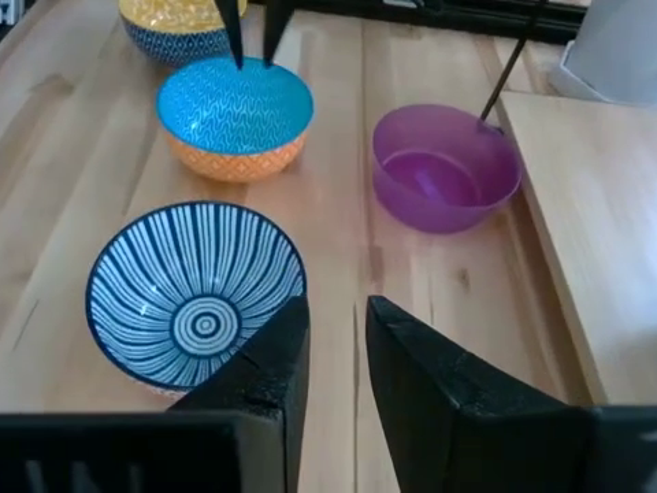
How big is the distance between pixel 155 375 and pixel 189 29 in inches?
14.86

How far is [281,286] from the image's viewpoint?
0.28 meters

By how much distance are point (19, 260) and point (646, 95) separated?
57.4cm

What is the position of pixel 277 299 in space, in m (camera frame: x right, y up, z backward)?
(-0.033, -0.033, -0.280)

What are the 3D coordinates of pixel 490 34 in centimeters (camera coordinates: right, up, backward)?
(20.3, 26.6, -56.6)

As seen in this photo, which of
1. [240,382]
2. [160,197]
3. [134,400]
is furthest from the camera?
[160,197]

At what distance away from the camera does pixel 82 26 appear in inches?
18.28

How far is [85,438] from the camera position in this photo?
0.105 feet

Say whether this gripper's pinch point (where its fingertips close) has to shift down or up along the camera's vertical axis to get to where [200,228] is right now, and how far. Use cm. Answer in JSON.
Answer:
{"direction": "up", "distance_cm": 3.0}

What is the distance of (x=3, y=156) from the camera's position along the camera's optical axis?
13.57 inches

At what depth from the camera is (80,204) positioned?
1.076 ft

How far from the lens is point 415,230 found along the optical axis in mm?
359

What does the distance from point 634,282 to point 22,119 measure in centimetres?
49.3

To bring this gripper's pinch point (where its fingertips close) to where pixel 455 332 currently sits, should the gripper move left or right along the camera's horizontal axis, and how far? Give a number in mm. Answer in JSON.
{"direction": "right", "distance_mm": 80}

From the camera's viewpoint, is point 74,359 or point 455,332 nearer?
point 74,359

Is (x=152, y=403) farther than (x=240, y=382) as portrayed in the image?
Yes

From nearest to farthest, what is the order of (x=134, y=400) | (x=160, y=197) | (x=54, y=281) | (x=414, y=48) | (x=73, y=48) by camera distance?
1. (x=134, y=400)
2. (x=54, y=281)
3. (x=160, y=197)
4. (x=73, y=48)
5. (x=414, y=48)

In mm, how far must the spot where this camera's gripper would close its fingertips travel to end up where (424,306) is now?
214

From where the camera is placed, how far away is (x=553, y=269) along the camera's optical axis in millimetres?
306

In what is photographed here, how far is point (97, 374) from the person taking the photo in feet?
0.84

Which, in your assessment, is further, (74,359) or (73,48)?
(73,48)

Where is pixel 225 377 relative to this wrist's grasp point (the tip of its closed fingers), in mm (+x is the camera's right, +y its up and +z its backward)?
(-20, -1, 44)

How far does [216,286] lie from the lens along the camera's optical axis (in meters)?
0.29

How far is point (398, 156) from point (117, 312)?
27.1 centimetres

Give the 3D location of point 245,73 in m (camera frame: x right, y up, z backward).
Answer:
(-0.072, 0.149, -0.378)

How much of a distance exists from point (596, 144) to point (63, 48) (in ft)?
1.69

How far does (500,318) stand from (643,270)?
0.10m
